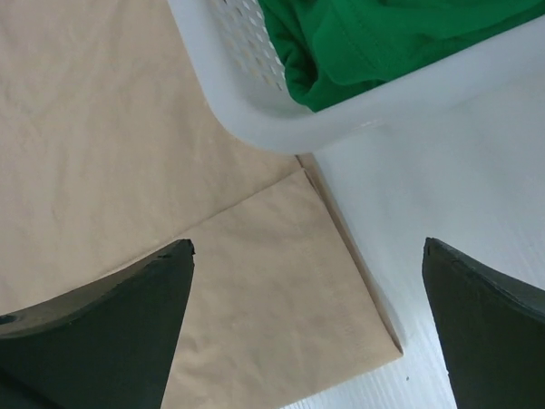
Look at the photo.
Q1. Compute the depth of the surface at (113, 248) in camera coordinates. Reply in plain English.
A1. The surface at (113, 248) appears at a camera distance of 28.8 centimetres.

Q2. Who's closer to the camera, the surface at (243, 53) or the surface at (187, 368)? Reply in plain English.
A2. Out of the surface at (243, 53) and the surface at (187, 368), closest to the camera is the surface at (243, 53).

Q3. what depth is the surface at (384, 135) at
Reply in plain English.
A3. The distance between the camera and the surface at (384, 135) comes out to 24.5 centimetres.

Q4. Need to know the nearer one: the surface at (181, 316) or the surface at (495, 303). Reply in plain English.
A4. Depth-wise, of the surface at (181, 316) and the surface at (495, 303), the nearer is the surface at (495, 303).

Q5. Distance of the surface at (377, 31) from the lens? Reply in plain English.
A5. The camera is separated from the surface at (377, 31) by 15.3 centimetres.

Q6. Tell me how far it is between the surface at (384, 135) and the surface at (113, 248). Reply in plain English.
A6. Taking depth into account, the surface at (384, 135) and the surface at (113, 248) are 20.3 centimetres apart.

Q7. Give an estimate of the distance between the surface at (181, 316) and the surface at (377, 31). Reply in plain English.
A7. A string stretched from the surface at (181, 316) to the surface at (377, 31) would measure 13.2 centimetres.

